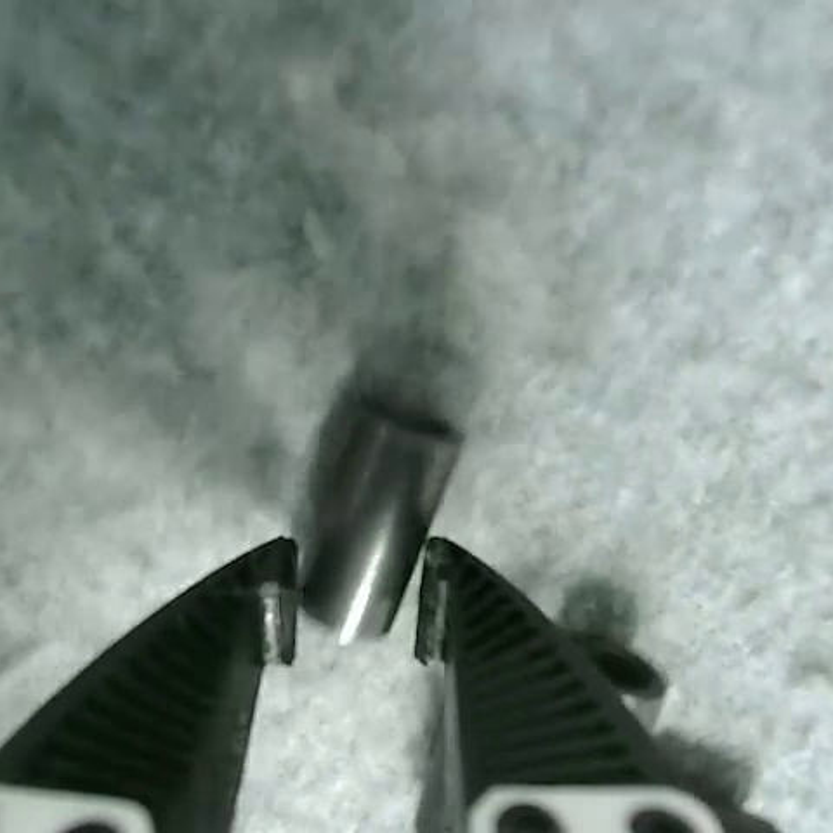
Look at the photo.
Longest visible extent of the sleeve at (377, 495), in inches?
1.5 in.
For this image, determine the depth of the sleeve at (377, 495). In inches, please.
4.7 in.
